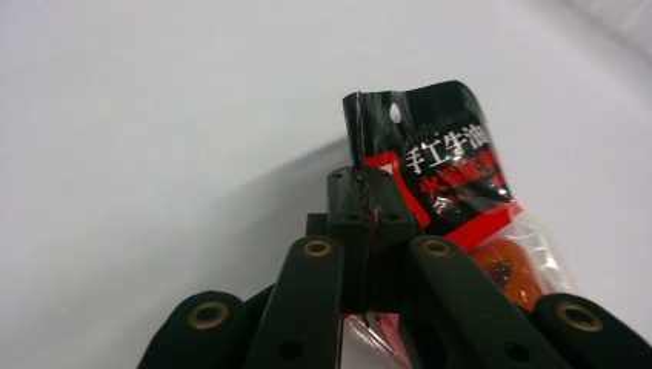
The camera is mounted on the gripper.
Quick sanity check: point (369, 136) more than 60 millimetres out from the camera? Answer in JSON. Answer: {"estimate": true}
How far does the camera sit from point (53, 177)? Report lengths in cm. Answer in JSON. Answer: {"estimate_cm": 16.0}
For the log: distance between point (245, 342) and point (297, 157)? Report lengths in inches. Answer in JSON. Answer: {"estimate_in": 4.9}
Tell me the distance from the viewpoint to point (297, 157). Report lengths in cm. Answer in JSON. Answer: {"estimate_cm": 17.5}
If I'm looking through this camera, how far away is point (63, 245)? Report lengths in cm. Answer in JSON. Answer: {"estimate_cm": 14.5}
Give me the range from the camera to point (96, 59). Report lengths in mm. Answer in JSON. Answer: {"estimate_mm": 199}
